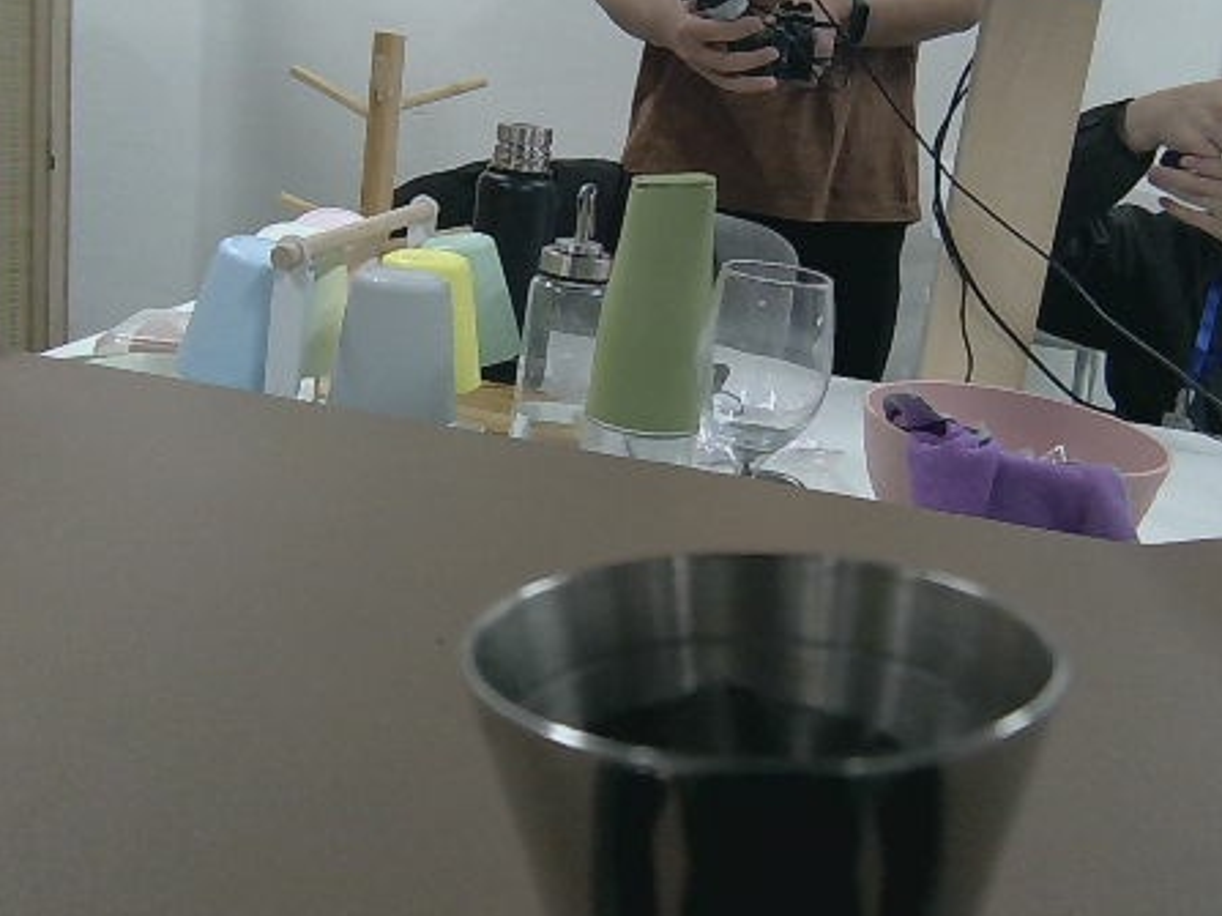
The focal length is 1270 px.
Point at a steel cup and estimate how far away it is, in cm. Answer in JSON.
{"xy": [761, 783], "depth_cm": 16.2}
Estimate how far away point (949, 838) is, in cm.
17.6
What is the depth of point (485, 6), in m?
2.51
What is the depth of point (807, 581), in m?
0.24
